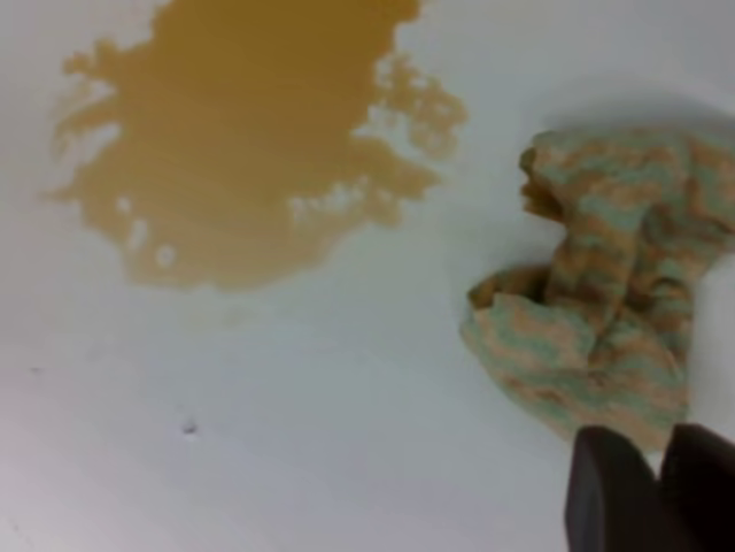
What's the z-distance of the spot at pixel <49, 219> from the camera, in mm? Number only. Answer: 322
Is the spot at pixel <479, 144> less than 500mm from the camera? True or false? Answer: True
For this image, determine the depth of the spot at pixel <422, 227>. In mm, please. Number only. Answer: 311
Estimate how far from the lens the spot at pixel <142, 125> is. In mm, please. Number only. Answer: 316
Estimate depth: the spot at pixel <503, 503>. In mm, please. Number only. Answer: 318
